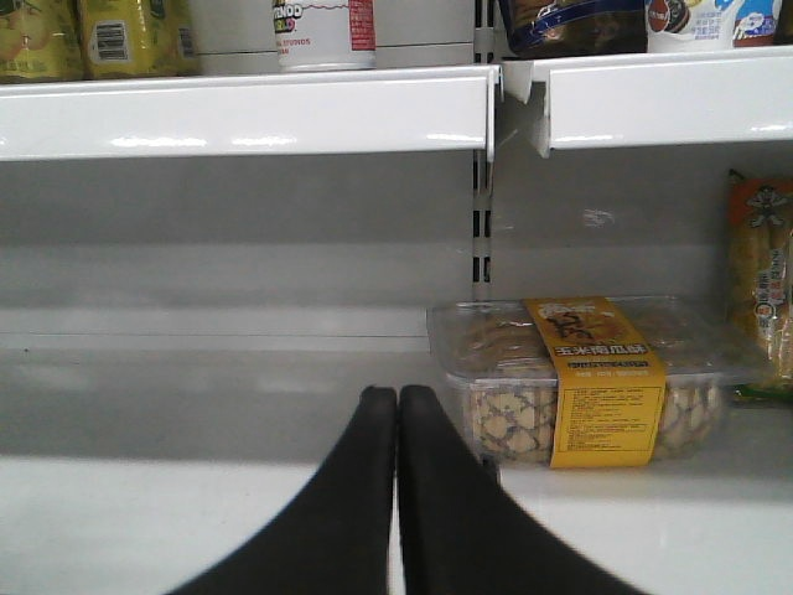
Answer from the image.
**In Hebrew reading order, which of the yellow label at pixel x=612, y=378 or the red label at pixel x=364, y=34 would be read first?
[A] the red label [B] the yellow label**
B

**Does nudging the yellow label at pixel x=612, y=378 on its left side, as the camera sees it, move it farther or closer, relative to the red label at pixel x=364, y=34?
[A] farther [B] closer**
A

